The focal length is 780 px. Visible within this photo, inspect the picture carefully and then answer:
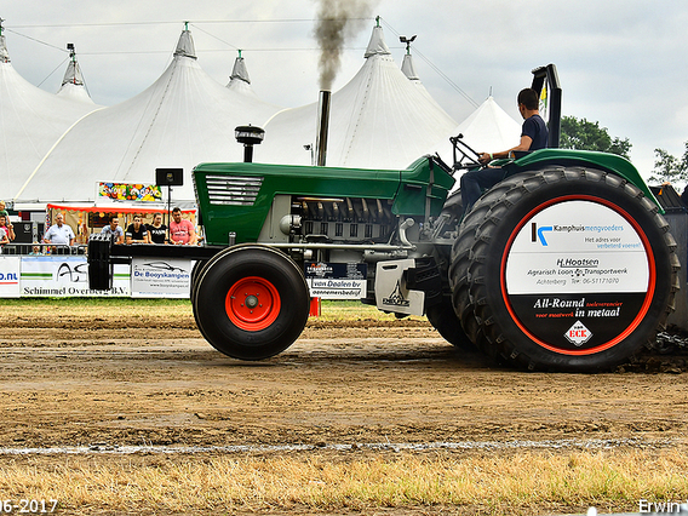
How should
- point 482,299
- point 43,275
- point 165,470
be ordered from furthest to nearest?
point 43,275, point 482,299, point 165,470

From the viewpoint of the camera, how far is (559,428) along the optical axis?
13.3 ft

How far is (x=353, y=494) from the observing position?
117 inches

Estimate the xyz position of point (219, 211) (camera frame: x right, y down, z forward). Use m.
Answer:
(-1.06, -0.40, 6.65)

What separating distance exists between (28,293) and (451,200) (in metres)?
10.1

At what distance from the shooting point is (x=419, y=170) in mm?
6840

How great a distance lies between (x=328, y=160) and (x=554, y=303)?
20.8 m

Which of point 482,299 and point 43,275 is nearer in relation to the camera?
point 482,299

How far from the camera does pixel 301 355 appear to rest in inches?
293

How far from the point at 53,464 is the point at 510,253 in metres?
3.55

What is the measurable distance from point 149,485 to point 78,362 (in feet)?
12.8

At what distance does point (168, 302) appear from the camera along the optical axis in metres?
14.0

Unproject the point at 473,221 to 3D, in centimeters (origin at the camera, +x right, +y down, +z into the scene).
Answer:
(96, -28, 583)

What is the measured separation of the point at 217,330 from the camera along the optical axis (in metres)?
5.99

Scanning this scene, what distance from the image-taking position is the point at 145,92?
1126 inches

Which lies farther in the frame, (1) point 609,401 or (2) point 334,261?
(2) point 334,261

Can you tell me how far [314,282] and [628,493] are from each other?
188 inches

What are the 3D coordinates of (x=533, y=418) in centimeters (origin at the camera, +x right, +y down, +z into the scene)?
(104, 88, 427)

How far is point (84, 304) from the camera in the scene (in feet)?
45.3

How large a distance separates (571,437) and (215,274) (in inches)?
121

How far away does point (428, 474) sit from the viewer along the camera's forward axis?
319 cm

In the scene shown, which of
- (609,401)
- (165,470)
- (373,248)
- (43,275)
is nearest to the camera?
(165,470)

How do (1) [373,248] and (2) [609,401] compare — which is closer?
(2) [609,401]
